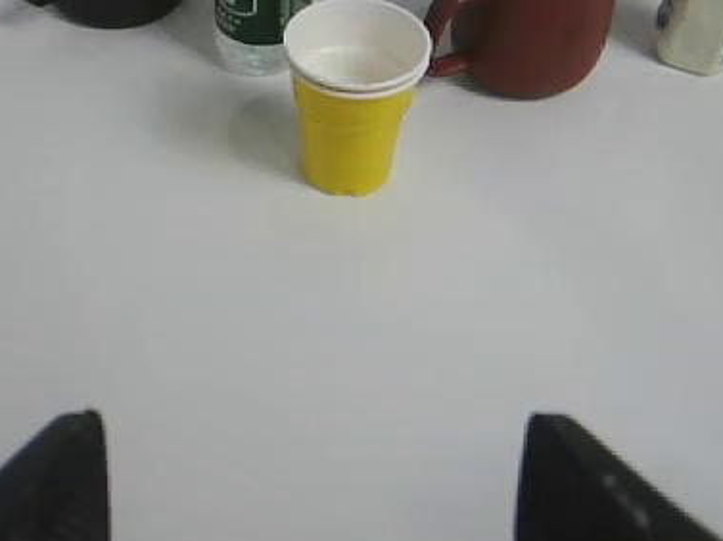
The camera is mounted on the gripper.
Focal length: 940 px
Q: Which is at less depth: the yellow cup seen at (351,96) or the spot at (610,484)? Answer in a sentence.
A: The spot at (610,484) is closer.
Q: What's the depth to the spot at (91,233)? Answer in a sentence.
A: Its depth is about 0.459 m.
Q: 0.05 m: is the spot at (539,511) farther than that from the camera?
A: yes
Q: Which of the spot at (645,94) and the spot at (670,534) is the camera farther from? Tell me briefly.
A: The spot at (645,94).
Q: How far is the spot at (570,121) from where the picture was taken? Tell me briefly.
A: Close to 0.546 m.
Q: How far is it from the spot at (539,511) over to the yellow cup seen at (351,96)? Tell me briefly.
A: Approximately 0.339 m.
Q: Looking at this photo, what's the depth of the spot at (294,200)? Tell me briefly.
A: About 0.487 m from the camera.
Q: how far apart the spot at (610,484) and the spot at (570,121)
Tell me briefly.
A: Best guess: 0.470 m.
